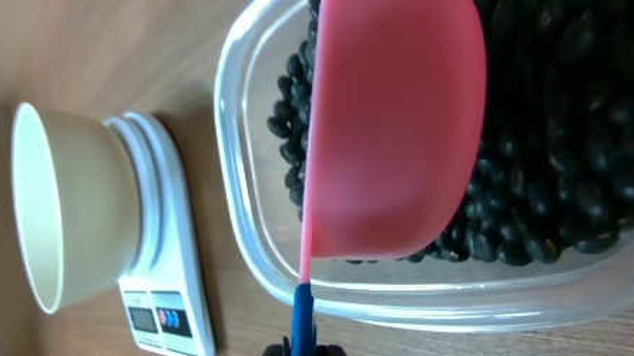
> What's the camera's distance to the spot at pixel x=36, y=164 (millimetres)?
418 millimetres
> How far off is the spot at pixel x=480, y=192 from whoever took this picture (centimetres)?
13.8 centimetres
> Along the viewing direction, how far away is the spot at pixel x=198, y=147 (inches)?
14.4 inches
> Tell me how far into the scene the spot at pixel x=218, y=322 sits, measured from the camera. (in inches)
14.3 inches
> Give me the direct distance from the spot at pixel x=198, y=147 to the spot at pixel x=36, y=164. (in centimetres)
17.4 centimetres
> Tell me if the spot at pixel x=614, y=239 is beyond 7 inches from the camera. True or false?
False
